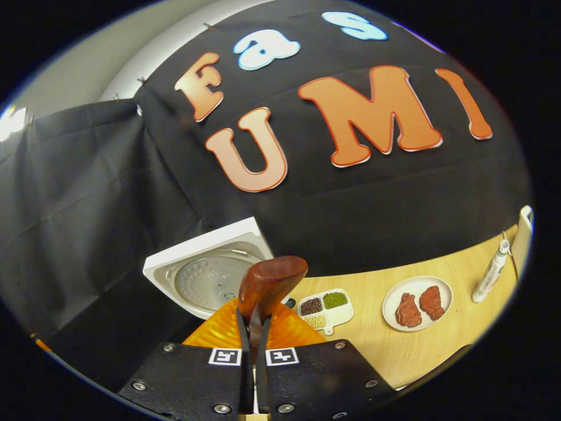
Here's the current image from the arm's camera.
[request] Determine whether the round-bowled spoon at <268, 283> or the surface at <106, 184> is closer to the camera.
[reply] round-bowled spoon at <268, 283>
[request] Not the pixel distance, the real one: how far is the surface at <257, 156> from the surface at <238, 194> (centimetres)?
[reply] 20.4
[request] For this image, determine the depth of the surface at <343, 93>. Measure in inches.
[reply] 16.4
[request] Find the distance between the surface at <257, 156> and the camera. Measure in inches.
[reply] 24.9
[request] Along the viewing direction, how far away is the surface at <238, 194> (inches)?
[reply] 29.5
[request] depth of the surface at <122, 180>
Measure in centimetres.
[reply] 57.8
